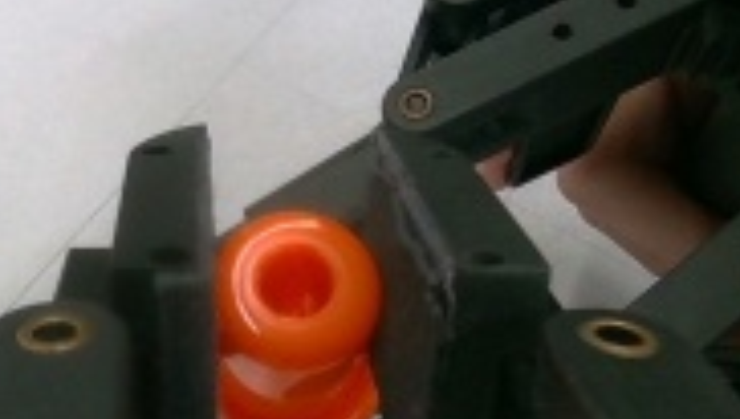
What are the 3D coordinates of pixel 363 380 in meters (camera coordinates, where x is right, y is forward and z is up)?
(-0.001, 0.106, -0.021)

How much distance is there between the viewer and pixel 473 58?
5.42 inches

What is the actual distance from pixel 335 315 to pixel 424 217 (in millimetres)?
16

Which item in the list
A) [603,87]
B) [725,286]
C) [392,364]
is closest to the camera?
[392,364]

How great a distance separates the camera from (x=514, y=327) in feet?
0.28

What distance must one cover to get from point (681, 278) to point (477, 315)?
1.94 inches

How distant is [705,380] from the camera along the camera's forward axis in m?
0.07

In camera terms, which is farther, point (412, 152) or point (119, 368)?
point (412, 152)

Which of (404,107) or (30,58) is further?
(30,58)

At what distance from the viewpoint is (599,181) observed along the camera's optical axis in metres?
0.19

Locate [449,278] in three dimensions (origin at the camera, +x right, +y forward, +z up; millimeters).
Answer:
(7, 84, -7)

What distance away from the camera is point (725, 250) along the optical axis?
0.12 m

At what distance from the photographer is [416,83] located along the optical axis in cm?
13.8

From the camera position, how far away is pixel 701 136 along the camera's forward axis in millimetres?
184

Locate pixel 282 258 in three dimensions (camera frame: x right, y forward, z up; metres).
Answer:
(-0.010, 0.103, -0.006)

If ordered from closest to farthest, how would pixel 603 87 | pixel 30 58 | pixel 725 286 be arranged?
pixel 725 286 → pixel 603 87 → pixel 30 58

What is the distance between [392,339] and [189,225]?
27 millimetres

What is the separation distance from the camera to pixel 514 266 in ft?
0.27

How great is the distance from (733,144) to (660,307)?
0.07 meters

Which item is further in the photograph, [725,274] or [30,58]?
[30,58]

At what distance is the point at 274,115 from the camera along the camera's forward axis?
26.4cm

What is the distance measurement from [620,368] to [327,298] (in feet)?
0.12

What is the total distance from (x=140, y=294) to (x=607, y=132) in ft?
0.42
